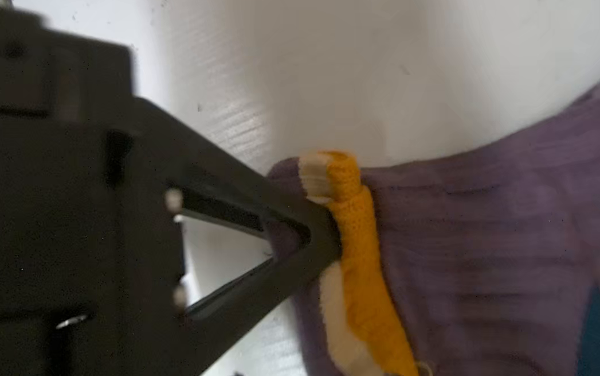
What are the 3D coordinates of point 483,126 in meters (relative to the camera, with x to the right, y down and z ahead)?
(0.064, -0.020, 0.133)

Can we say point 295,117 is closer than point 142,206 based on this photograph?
No

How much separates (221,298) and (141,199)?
32 millimetres

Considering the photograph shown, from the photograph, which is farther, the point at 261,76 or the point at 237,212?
the point at 261,76

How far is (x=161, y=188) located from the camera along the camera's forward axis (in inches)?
3.44

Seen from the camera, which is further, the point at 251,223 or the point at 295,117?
the point at 295,117

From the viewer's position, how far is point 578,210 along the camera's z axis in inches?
4.62

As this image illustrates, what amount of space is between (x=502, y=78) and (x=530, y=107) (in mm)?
13

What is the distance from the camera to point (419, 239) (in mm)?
136

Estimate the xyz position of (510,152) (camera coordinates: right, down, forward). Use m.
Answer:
(0.070, -0.011, 0.125)

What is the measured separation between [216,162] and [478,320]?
0.321ft

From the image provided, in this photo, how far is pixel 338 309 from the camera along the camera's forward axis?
0.424 ft

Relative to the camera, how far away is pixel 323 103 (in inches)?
6.09

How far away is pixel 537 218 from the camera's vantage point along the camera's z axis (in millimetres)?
121

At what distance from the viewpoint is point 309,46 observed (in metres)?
0.156

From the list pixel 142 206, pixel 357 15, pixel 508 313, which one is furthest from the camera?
pixel 357 15

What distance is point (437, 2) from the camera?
5.43 inches

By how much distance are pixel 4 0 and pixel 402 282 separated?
258 mm

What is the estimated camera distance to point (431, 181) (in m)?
0.134

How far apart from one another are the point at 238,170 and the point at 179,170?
0.066 feet

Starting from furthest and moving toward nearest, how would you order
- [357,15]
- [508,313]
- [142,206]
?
[357,15] > [508,313] > [142,206]

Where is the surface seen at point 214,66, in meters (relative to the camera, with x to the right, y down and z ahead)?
(-0.038, -0.051, 0.173)

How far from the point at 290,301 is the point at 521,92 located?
11.3cm
